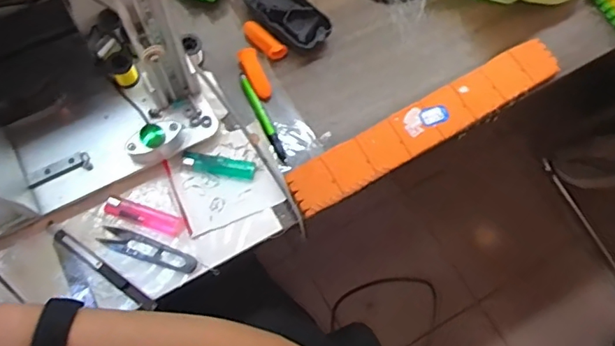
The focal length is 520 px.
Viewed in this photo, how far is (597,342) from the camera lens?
3.706ft

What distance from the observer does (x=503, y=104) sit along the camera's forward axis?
597 millimetres

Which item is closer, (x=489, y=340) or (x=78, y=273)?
(x=78, y=273)

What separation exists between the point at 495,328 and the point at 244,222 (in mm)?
836

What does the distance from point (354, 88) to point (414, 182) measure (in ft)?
2.49

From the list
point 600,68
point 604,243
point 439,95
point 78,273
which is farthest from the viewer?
point 604,243

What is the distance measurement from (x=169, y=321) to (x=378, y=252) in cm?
102.2

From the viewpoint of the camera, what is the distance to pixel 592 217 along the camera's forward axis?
1238 mm

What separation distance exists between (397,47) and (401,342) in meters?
0.77

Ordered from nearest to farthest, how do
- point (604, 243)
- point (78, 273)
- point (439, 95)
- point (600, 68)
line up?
1. point (78, 273)
2. point (439, 95)
3. point (600, 68)
4. point (604, 243)

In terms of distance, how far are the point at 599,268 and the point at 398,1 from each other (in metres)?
0.92

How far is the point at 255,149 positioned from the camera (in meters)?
0.57

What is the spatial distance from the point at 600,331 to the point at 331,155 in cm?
91.0

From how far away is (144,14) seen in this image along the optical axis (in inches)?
16.60

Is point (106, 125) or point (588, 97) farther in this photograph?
point (588, 97)

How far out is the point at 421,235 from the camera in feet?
4.48

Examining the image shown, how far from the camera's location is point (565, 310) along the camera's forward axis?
1.14m

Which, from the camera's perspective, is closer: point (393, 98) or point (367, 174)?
point (367, 174)

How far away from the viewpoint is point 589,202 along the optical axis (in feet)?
4.07

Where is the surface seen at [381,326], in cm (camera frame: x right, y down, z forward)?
(16.8, 34.9, 118.8)

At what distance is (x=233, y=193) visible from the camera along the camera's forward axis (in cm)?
56.0

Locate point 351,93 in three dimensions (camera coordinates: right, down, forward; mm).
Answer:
(52, -95, 619)

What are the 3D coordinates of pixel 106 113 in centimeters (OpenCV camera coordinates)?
(-21.8, -6.5, 56.7)
